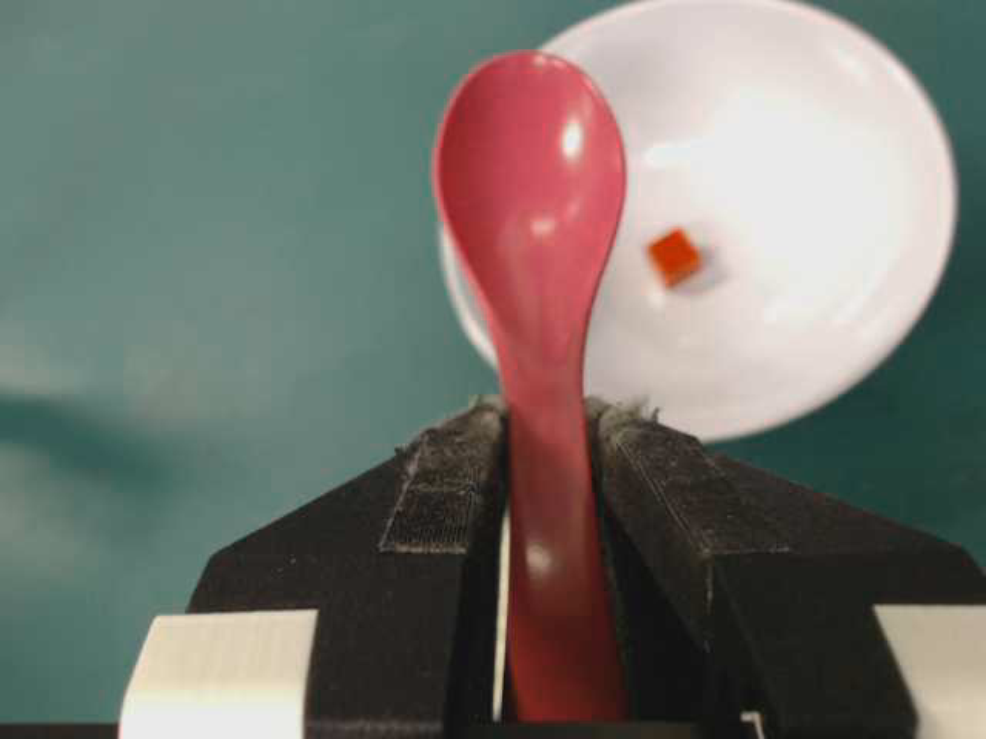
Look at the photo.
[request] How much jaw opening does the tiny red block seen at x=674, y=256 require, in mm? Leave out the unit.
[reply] 15
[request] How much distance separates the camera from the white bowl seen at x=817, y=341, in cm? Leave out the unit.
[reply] 31.6
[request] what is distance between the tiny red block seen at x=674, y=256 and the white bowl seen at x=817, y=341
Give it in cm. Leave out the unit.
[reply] 5.8
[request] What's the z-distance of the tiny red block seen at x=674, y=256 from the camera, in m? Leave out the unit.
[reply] 0.345
